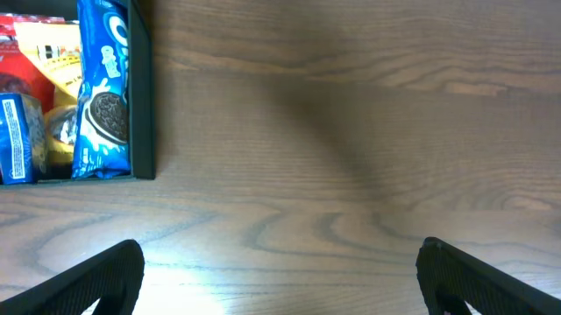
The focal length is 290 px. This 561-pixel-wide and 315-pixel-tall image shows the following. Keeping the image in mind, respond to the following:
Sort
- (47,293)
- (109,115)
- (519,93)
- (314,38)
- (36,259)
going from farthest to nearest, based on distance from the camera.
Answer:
(519,93) → (314,38) → (36,259) → (109,115) → (47,293)

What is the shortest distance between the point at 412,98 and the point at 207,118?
11.74 inches

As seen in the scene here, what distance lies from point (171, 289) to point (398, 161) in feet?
1.107

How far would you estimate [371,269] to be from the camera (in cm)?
37.7

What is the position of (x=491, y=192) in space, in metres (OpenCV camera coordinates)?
(0.325, 0.055, 0.430)

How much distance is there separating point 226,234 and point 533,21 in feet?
2.027

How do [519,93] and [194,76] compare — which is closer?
[194,76]

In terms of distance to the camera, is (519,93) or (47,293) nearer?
(47,293)

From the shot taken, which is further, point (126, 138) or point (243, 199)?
point (243, 199)

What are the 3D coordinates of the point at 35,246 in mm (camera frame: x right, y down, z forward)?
(-260, 97, 303)

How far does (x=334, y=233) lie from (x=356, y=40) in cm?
27.6

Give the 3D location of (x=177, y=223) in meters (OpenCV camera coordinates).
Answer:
(-0.119, 0.080, 0.335)

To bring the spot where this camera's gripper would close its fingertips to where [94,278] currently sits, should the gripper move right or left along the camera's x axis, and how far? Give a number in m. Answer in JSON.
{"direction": "left", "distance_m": 0.047}

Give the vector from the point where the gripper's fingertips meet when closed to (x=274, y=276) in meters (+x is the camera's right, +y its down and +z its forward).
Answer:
(-0.004, 0.114, 0.256)

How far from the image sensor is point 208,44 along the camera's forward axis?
1.208ft

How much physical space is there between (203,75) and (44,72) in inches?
6.39

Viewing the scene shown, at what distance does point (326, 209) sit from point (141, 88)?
0.861ft

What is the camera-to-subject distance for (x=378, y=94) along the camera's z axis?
1.347ft

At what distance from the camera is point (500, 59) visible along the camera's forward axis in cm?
46.4

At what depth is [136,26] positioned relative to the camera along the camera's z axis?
0.289 m

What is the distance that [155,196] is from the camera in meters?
0.334

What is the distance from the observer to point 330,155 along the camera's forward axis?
0.385 m

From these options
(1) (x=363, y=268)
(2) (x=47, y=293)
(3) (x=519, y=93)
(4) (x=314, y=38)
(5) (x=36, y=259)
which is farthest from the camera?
(3) (x=519, y=93)

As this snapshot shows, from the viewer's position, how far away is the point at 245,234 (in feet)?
1.148

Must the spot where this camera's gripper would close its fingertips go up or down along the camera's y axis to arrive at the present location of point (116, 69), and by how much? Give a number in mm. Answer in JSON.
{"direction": "up", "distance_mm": 113}

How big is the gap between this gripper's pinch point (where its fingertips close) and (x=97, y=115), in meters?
0.221

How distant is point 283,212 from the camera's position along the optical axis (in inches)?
14.27
